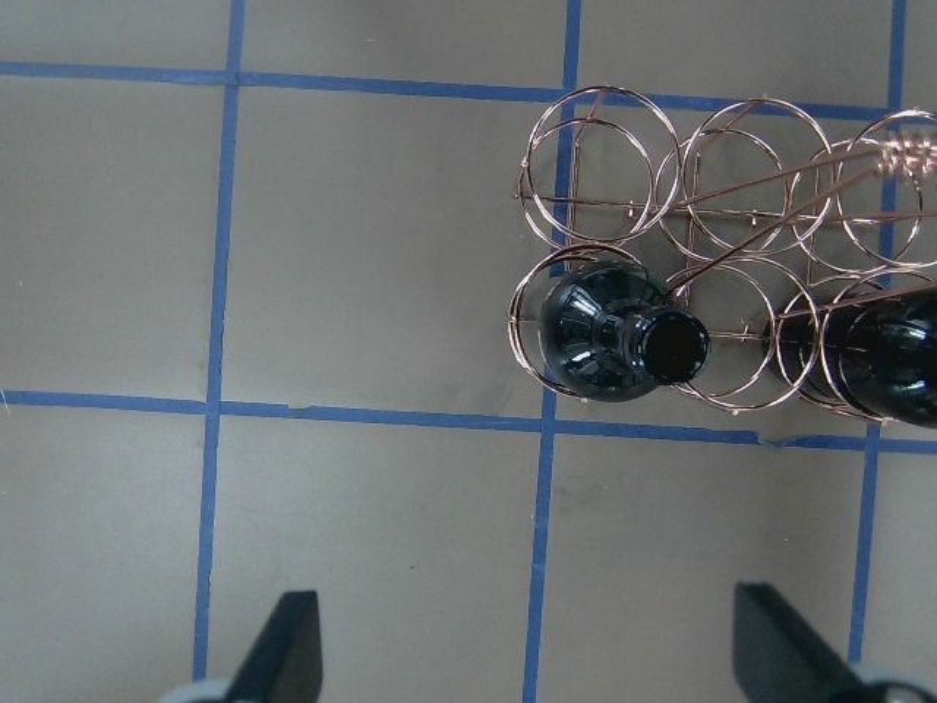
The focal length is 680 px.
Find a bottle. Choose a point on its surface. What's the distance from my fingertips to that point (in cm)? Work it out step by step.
Where the fingertips would meet: pixel (523, 601), depth: about 16.0 cm
Bottle: pixel (633, 325), depth: about 24.9 cm
Forward = object depth - fingertip depth = 24.9 - 16.0 = 8.9 cm
Right of the fingertips: about 4.7 cm
Down from the fingertips: about -6.8 cm
Distance = sqrt(forward^2 + right^2 + down^2) = sqrt(8.9^2 + 4.7^2 + (-6.8)^2) = 12.1 cm
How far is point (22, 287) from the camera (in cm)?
49.0
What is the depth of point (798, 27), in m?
0.48
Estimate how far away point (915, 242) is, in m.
0.49
